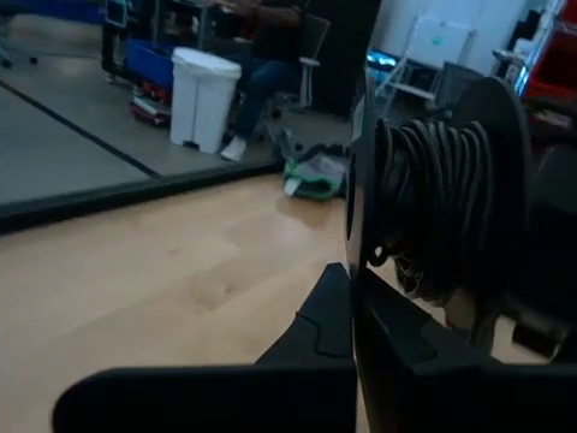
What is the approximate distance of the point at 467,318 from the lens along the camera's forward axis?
106mm

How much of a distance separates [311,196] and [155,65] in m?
2.993

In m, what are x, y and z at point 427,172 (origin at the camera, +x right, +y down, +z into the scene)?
(0.038, -0.012, 0.104)

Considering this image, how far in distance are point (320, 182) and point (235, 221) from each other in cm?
14.8

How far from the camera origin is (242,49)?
9.587ft

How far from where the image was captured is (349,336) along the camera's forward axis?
0.220 ft

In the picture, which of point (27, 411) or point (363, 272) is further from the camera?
point (27, 411)

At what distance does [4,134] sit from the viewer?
7.961 ft

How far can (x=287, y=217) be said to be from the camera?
0.480 meters

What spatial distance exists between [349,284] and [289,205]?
423 millimetres

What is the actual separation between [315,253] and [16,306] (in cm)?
25.8

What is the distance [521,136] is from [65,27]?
5.885 meters

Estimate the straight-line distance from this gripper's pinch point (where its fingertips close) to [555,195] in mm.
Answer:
122

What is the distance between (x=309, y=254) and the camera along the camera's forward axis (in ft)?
1.359

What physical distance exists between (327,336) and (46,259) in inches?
12.55

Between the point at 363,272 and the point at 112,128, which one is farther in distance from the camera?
the point at 112,128

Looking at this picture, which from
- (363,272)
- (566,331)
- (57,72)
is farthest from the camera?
(57,72)

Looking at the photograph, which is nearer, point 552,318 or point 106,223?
point 552,318

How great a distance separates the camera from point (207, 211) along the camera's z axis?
17.68 inches

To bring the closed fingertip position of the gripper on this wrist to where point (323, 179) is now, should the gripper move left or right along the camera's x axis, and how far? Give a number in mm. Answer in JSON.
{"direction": "right", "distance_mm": 30}

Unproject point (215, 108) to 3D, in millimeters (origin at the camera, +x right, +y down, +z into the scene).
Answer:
(-506, -757, 2793)

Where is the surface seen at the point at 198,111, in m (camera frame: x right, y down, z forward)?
(-0.630, -0.747, 2.827)

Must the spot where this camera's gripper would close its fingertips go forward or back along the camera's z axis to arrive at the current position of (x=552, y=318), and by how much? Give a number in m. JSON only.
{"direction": "forward", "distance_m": 0.077}

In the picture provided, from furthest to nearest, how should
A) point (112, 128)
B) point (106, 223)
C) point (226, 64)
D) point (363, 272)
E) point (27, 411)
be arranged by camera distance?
point (112, 128) → point (226, 64) → point (106, 223) → point (27, 411) → point (363, 272)

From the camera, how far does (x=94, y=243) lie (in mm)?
349

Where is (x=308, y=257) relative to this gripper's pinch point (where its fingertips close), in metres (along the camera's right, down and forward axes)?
(0.002, 0.023, 0.298)

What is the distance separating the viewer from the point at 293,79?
2.954 metres
